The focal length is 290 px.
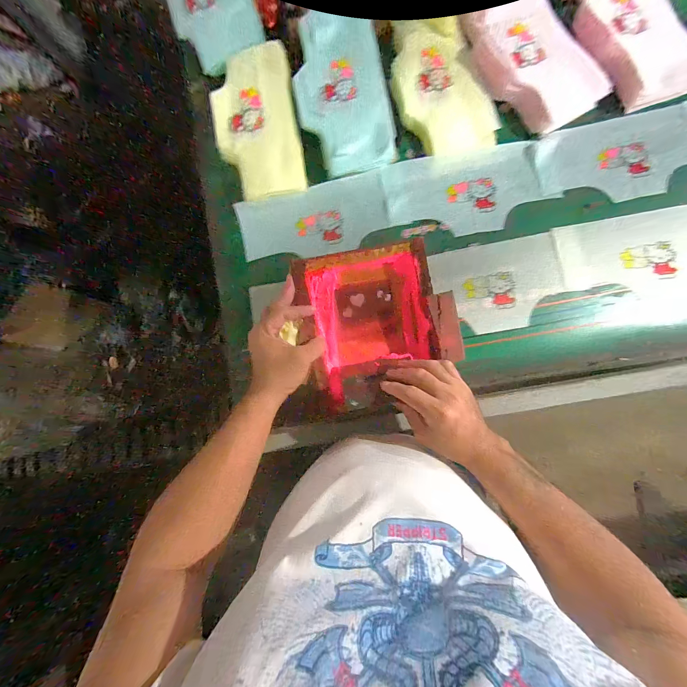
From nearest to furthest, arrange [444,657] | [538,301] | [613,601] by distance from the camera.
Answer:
[444,657]
[613,601]
[538,301]

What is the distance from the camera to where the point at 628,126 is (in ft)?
1.711

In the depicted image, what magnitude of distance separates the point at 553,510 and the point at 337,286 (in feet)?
1.332

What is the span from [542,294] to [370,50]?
534mm

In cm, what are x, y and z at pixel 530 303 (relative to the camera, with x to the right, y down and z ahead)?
(31.9, -6.8, 49.7)

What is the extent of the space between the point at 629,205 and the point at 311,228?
57.7 cm

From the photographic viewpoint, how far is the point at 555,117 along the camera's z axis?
1.698ft

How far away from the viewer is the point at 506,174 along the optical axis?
0.529 meters

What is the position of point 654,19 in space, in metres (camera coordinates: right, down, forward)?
(0.542, -0.564, 0.509)

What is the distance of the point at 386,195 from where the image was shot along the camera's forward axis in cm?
53.5

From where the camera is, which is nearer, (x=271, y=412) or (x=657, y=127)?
(x=271, y=412)

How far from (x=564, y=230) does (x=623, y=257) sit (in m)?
0.108

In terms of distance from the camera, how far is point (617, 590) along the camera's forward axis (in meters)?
0.294

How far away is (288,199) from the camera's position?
0.532m

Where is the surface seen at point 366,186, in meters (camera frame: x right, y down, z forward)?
(0.042, -0.287, 0.533)

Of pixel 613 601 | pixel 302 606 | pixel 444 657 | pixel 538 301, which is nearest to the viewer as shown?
pixel 444 657

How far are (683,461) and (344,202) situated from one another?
1.849 m

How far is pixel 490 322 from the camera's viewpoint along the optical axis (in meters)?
0.498

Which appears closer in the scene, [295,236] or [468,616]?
[468,616]

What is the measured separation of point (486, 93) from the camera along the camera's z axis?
0.523 metres

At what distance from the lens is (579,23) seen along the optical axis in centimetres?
51.0

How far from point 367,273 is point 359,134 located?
0.259 metres

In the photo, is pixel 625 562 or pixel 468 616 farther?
pixel 625 562
